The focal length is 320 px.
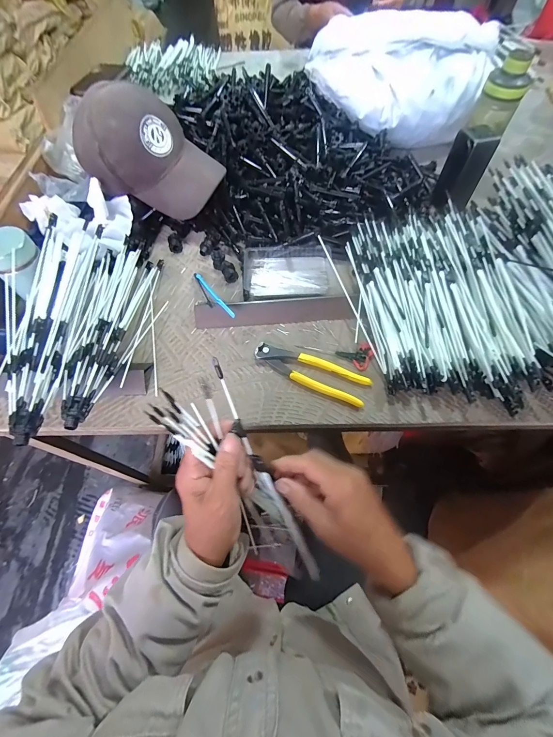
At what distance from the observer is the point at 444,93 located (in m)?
0.630

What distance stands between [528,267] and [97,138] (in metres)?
0.659

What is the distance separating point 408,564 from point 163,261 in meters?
0.559

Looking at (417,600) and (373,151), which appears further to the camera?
(373,151)

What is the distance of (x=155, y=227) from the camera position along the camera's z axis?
59.6 cm

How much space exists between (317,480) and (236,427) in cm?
8.8

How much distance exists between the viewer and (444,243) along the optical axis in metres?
0.479

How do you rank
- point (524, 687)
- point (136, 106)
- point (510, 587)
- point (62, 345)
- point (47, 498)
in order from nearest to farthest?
point (524, 687), point (62, 345), point (136, 106), point (510, 587), point (47, 498)

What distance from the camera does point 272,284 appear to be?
52.7 cm

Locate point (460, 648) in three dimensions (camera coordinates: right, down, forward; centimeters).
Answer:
(14.9, 22.6, 25.6)

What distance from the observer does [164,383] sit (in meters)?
0.448

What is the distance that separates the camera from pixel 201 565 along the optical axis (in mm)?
271

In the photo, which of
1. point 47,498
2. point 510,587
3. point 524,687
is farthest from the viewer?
point 47,498

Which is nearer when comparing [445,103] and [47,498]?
[445,103]

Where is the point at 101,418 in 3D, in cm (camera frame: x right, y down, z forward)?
(-23.2, 6.6, 42.0)

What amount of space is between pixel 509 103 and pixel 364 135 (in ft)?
0.844

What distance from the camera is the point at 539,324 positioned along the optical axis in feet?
1.328

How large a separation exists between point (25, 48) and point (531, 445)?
314.6cm

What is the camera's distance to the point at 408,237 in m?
0.503

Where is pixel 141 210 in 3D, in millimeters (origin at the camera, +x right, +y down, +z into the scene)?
(-248, -289, 582)

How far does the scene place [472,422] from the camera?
41.6 centimetres

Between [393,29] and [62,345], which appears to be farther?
[393,29]

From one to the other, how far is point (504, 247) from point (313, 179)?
0.329m
